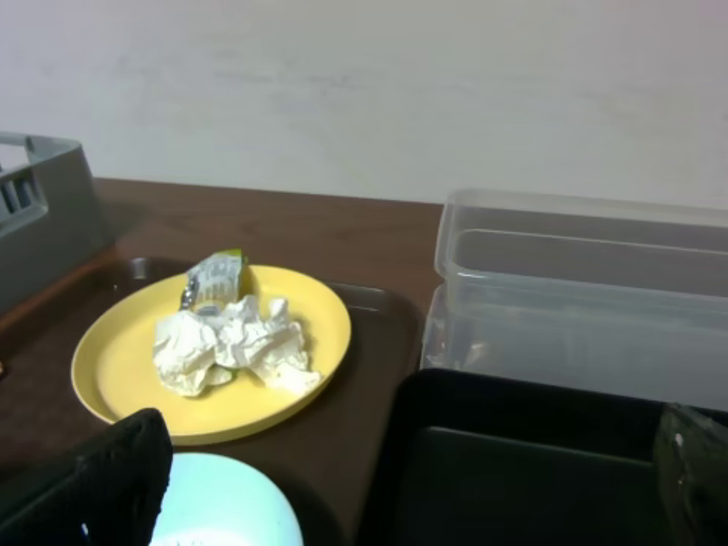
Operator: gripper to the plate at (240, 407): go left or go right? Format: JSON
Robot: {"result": "left"}
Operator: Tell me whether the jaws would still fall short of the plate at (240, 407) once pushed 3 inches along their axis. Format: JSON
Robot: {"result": true}
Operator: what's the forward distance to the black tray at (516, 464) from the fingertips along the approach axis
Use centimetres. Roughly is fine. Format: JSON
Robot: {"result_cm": 14}
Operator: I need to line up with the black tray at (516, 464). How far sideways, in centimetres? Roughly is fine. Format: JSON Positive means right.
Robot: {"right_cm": 7}
